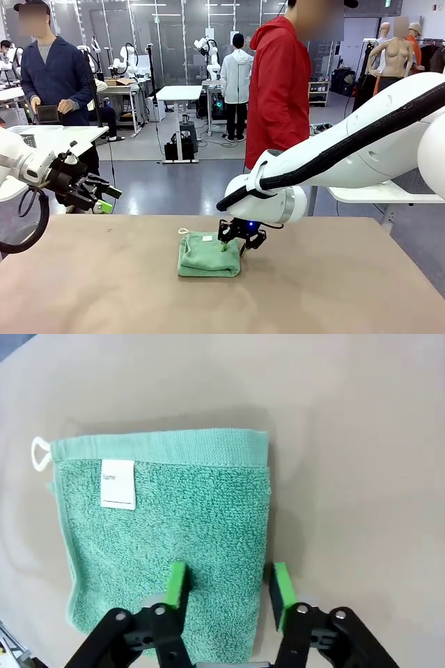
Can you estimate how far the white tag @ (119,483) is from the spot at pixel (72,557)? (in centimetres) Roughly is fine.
about 8cm
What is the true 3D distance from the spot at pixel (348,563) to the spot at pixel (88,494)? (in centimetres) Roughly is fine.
about 18cm
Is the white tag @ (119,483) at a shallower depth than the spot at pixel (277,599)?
nope
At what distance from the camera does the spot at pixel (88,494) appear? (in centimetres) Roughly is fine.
about 17cm
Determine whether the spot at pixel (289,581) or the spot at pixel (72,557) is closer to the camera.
the spot at pixel (289,581)
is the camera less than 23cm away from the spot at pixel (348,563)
yep
